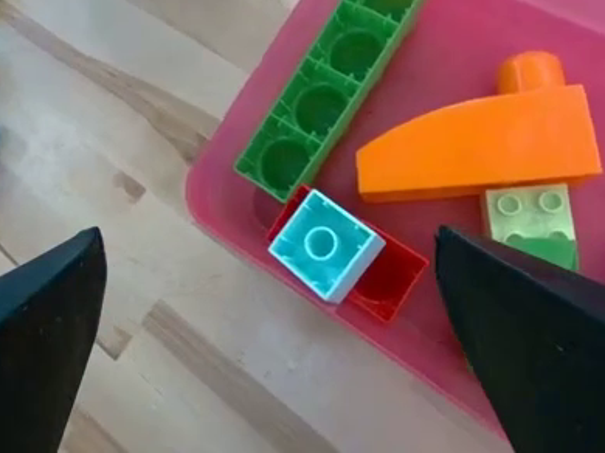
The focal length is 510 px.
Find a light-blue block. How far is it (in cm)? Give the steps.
Position in the image: (324, 245)
Edges: (288, 220), (360, 274)
Size in the image = √((360 − 288)² + (274 − 220)²) = 90 px
Real size ≈ 3.5 cm
Depth = focal length × real size / size in the image = 510 × 3.5 / 90 = 19.8 cm
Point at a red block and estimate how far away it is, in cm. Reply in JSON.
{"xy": [383, 287], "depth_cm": 22.1}
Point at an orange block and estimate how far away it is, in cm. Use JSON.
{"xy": [514, 137], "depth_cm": 20.9}
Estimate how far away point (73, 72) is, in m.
0.323
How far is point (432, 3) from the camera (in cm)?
26.3
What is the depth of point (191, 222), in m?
0.281
